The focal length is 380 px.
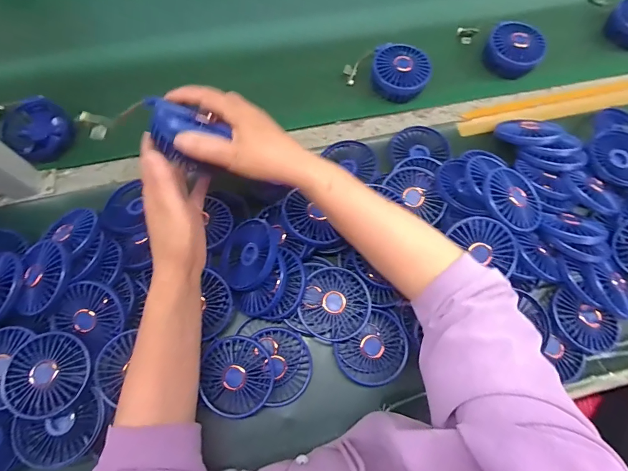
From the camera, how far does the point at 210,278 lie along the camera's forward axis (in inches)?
17.85

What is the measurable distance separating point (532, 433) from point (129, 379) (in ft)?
1.104

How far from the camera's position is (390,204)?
0.372 m

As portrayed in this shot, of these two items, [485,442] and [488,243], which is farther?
[488,243]

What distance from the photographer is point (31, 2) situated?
63.2 centimetres

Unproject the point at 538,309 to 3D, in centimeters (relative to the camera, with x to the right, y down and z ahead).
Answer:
(27.8, 9.1, 47.3)

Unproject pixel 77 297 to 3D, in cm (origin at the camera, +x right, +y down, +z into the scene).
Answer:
(-27.0, 7.1, 43.1)

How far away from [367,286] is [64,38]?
0.683 m

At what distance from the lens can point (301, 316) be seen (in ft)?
1.493

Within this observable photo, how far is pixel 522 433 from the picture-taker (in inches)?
9.03

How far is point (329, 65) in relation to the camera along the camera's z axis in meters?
0.614

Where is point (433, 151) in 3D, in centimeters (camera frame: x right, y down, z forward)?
(17.6, -12.3, 55.8)

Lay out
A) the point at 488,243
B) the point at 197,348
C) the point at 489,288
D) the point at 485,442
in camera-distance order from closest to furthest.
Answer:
the point at 485,442
the point at 489,288
the point at 197,348
the point at 488,243

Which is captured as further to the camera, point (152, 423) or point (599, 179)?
point (599, 179)

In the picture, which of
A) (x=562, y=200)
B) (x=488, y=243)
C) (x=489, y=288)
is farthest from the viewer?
(x=562, y=200)

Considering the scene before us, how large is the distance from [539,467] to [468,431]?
0.165 feet

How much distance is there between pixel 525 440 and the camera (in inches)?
8.78

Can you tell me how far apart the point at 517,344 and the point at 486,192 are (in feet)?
0.747

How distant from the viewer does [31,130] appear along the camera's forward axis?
0.532 m

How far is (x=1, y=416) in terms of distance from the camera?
1.305 feet

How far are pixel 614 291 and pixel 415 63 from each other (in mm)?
406

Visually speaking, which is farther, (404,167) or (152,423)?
(404,167)

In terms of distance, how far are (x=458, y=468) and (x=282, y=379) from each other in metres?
0.255
